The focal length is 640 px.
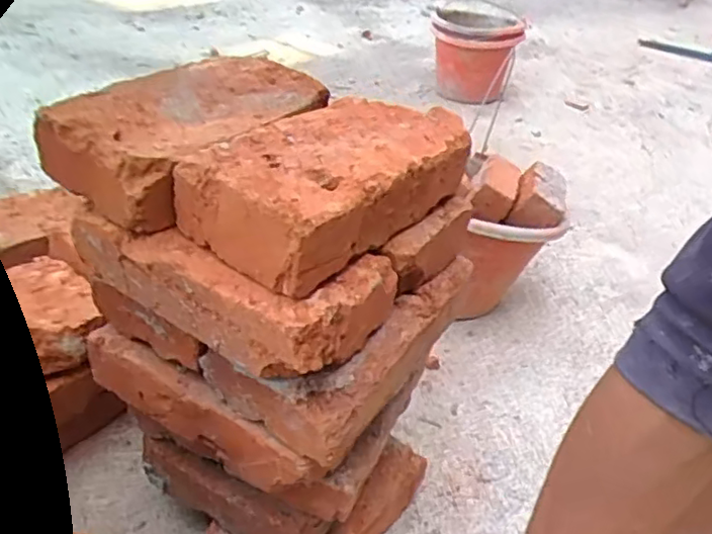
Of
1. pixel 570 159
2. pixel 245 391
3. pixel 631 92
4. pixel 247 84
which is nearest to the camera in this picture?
pixel 245 391

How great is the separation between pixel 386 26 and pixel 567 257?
1193mm

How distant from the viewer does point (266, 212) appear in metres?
0.34

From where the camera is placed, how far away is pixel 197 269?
37.3cm

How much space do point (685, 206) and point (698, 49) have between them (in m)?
1.31

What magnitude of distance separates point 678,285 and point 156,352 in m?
0.34

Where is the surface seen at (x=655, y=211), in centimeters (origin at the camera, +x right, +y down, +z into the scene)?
(54.1, -9.9, 115.4)

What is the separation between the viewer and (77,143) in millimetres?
383

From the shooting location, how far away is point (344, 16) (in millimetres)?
1927

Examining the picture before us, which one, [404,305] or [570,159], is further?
[570,159]

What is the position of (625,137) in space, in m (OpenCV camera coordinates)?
(0.612, -0.295, 1.454)

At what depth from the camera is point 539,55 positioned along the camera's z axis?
1.92 m

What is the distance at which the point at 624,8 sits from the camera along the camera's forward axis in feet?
8.34

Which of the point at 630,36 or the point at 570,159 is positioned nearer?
the point at 570,159

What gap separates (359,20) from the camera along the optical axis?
1.92 m

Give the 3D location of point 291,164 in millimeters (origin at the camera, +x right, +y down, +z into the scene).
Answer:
(-39, -62, 385)

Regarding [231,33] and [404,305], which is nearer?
[404,305]

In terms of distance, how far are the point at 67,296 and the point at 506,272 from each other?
0.51m

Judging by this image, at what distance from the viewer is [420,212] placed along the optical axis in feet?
1.45

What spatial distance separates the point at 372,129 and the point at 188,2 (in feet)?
5.51

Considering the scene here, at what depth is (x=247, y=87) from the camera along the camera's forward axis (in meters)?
0.46

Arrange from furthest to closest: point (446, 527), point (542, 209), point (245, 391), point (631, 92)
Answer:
1. point (631, 92)
2. point (542, 209)
3. point (446, 527)
4. point (245, 391)

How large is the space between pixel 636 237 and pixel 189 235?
35.85 inches
